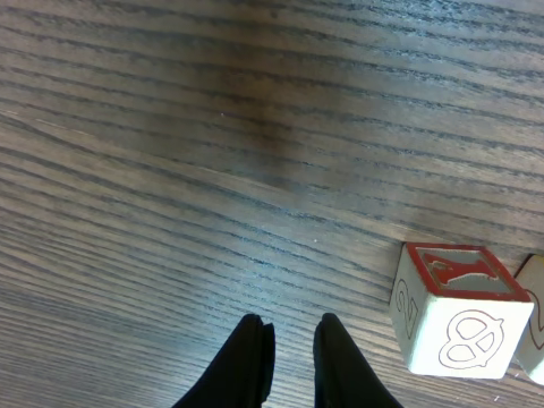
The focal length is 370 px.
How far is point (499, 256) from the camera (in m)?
0.130
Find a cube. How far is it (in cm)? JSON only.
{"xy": [462, 306], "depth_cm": 10.2}
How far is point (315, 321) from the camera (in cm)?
14.5
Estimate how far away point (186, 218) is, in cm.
12.9
